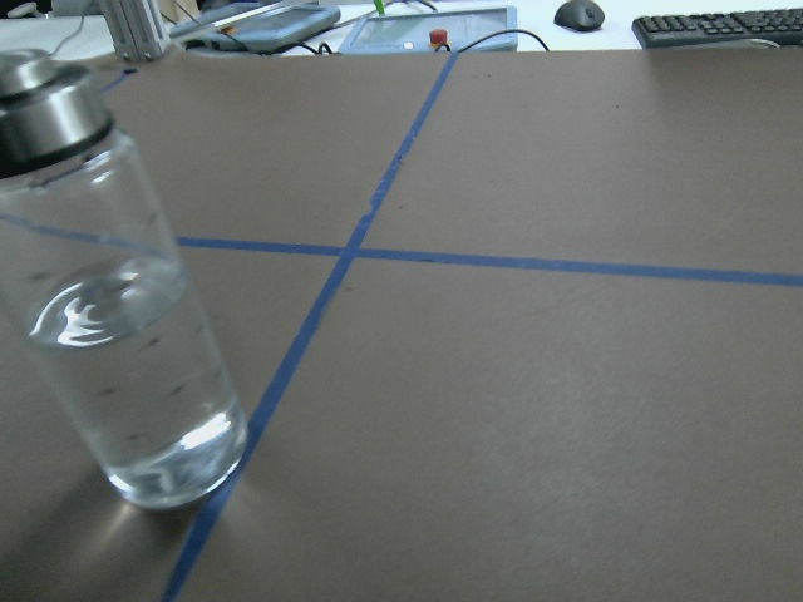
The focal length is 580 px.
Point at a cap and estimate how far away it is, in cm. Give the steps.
Position in the image: (54, 116)
Opposite edges: (56, 62), (56, 162)
Span in the image = 162 − 62 = 100 px
Physical span ≈ 3.0 cm
Depth = focal length × physical span ÷ span in the image = 580 × 3.0 ÷ 100 = 17.4 cm
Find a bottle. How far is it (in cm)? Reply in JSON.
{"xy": [98, 297], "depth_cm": 19.0}
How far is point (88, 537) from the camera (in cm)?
23.7
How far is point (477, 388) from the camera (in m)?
0.281
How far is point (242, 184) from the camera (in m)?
0.468
